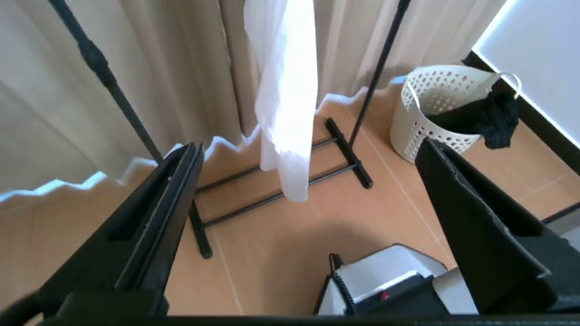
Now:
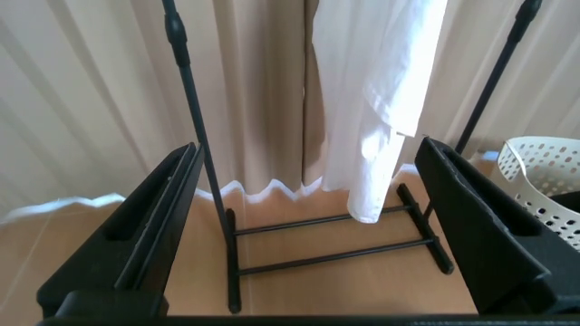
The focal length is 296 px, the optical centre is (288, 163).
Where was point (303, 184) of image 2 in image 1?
[243, 135]
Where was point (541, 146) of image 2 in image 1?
[434, 73]
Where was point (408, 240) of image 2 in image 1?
[337, 167]
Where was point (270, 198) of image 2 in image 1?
[215, 154]
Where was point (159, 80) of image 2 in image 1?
[73, 71]
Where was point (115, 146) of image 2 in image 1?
[42, 140]
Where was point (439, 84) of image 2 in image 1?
[350, 26]
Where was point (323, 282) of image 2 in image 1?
[275, 217]
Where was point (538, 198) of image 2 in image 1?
[427, 124]
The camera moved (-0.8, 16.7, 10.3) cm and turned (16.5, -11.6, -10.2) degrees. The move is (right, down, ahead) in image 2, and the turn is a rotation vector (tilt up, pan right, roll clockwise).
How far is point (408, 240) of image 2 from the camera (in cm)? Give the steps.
In image 1: (337, 167)
Lens distortion: small
With the camera's turn undone = (337, 167) rotated by (-16.5, 11.6, 10.2) degrees = (396, 273)
Shift in y = 273 - 240 = 33 px
Pixels from centre = 273 - 163 = 110 px
Depth = (focal length * move down - pixels from centre * move ahead) / shift = (296 * 16.7 - 110 * 10.3) / 33 = (4943.2 - 1133) / 33 = 3810.2 / 33 = 115.5 cm
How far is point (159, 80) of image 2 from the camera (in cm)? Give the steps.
In image 1: (73, 71)
Lens distortion: small
With the camera's turn undone = (73, 71) rotated by (-16.5, 11.6, 10.2) degrees = (171, 138)
Shift in y = 138 - 80 = 58 px
Pixels from centre = 138 - 163 = -25 px
Depth = (focal length * move down - pixels from centre * move ahead) / shift = (296 * 16.7 - (-25) * 10.3) / 58 = (4943.2 - (-257.5)) / 58 = 5200.7 / 58 = 89.7 cm
